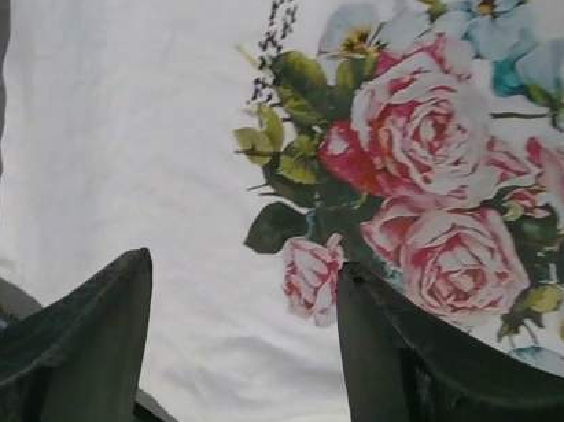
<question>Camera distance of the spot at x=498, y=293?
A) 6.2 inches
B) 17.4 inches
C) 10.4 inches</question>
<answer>C</answer>
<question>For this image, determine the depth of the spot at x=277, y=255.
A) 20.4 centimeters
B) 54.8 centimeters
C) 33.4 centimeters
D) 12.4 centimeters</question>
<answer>C</answer>
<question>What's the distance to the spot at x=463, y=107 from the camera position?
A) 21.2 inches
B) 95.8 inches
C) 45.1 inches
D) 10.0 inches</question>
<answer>D</answer>
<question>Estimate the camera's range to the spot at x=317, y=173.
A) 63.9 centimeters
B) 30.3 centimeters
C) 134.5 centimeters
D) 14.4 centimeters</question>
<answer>B</answer>
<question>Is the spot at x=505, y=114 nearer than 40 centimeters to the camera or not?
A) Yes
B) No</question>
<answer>A</answer>
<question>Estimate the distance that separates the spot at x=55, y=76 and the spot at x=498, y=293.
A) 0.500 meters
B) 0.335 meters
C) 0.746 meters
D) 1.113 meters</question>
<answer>B</answer>
